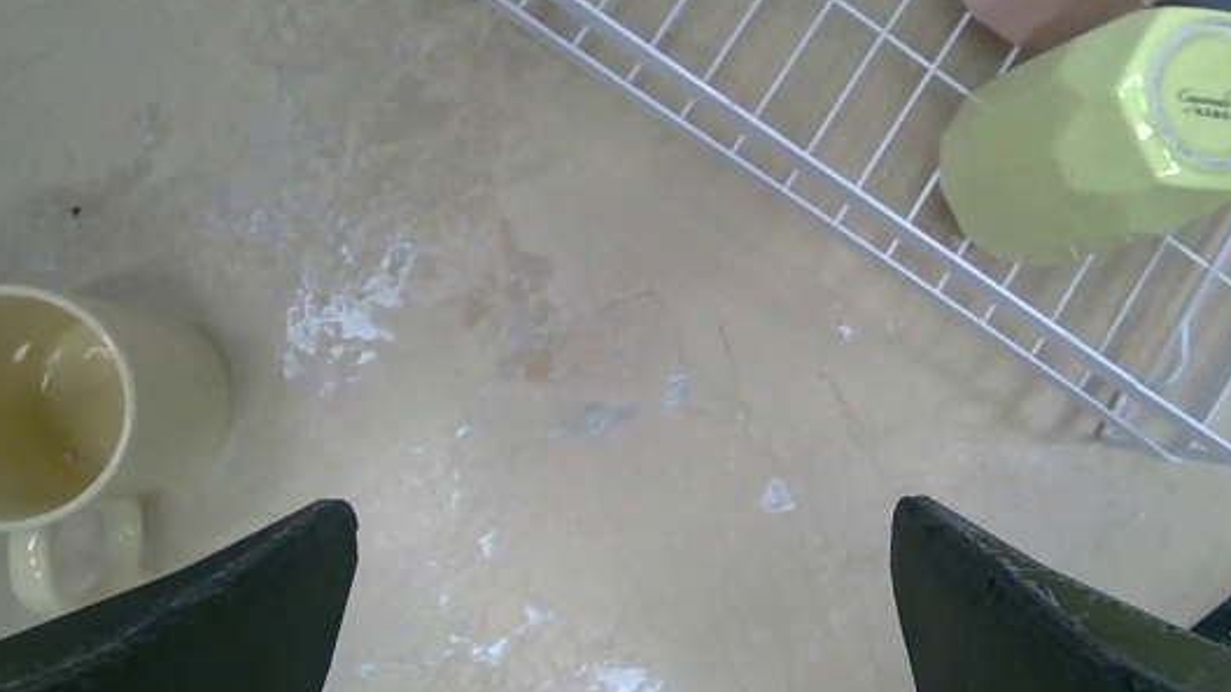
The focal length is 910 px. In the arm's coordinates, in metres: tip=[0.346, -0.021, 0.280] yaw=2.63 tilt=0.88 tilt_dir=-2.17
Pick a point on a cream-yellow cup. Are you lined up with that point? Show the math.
Cream-yellow cup: at (61, 408)
Where the gripper would land if lowered straight down: (587, 453)
Error right in the picture ≈ -0.222 m
Error up in the picture ≈ 0.020 m
Picture right, in the arm's axes = (cos(yaw), sin(yaw)) = (cos(2.63), sin(2.63)) = (-0.872, 0.490)
Picture up, in the arm's axes = (-sin(yaw), cos(yaw)) = (-0.490, -0.872)
Move = error right × picture right + error up × picture up = -0.222 × (-0.872, 0.490) + 0.020 × (-0.490, -0.872) = (0.184, -0.126) m
Goal = tip + move = (0.346, -0.021) + (0.184, -0.126) = (0.530, -0.147) m
Distance to move = √(0.184² + (-0.126)²) = 0.223 m
Lined up (within 0.02 m)? 0.223 ≥ 0.02, so no
